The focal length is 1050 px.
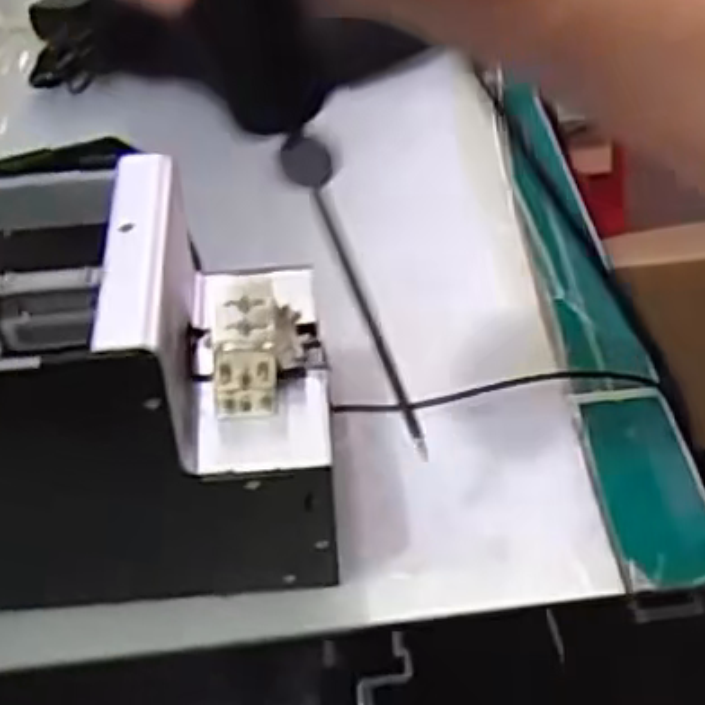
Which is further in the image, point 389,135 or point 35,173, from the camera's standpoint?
point 389,135

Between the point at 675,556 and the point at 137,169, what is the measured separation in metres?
0.278

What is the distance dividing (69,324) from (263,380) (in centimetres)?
8.1

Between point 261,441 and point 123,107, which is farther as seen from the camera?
point 123,107

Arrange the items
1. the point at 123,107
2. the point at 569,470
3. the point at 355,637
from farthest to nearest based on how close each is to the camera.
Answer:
1. the point at 123,107
2. the point at 569,470
3. the point at 355,637

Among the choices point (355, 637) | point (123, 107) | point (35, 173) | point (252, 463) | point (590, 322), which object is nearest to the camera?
point (355, 637)

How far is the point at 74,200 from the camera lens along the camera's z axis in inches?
17.08

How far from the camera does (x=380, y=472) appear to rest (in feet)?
1.545

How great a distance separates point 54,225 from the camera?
1.444ft

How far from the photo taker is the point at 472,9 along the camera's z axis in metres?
0.290

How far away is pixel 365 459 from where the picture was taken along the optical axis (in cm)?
47.9

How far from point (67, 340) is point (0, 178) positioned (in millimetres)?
77

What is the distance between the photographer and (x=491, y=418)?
492 mm

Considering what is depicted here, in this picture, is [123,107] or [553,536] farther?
[123,107]

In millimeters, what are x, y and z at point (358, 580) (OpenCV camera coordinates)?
(2, 95, 438)

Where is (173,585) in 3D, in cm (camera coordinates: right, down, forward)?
(-7.4, 9.7, 43.1)

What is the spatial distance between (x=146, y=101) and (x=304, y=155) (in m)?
0.507

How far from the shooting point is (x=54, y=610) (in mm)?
430

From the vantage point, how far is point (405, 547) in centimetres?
44.6

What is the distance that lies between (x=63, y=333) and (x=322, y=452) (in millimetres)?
115

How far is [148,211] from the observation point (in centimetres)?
43.5

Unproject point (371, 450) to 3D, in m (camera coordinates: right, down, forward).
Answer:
(0.008, 0.045, 0.483)

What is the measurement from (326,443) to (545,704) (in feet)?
0.394
